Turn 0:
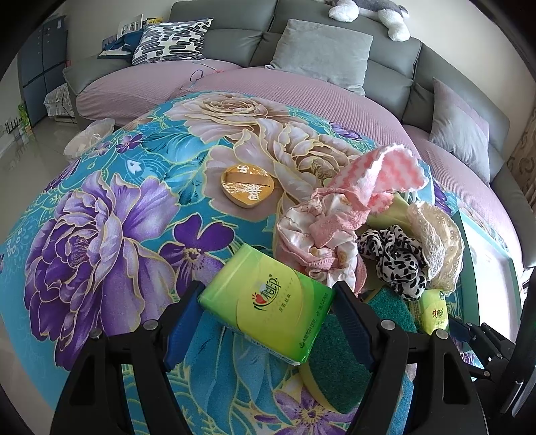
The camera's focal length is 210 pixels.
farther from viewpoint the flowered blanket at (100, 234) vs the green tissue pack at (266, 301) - The flowered blanket.
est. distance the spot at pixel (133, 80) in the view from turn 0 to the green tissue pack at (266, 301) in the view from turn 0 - 0.920 meters.
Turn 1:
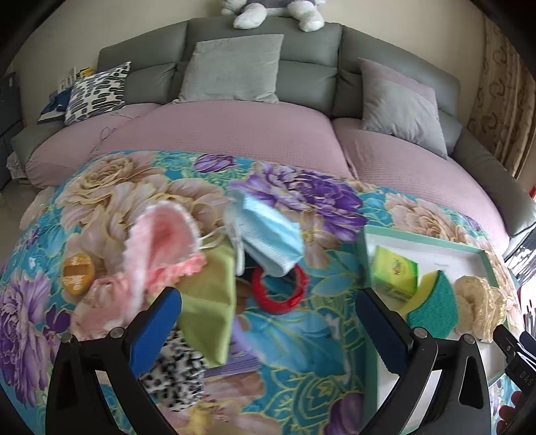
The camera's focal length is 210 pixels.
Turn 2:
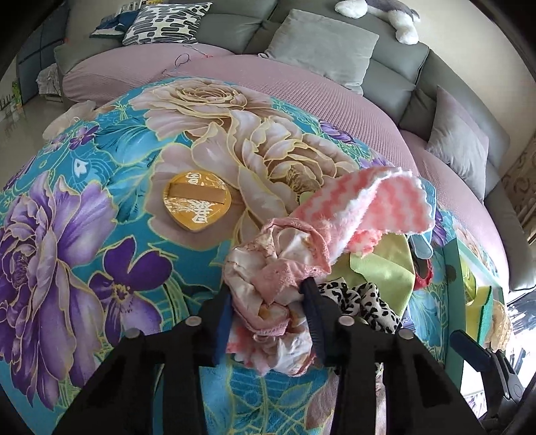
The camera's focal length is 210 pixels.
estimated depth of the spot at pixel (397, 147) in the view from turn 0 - 0.158 meters.
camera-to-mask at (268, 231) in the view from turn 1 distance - 0.183 meters.
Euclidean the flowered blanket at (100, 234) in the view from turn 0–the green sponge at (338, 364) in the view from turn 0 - 0.220 meters.
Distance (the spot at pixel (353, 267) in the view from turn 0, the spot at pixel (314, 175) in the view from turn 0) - 0.141 meters.
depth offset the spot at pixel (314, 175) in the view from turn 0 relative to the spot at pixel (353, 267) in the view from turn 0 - 0.103 meters.
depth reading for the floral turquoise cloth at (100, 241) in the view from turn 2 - 0.117 meters.
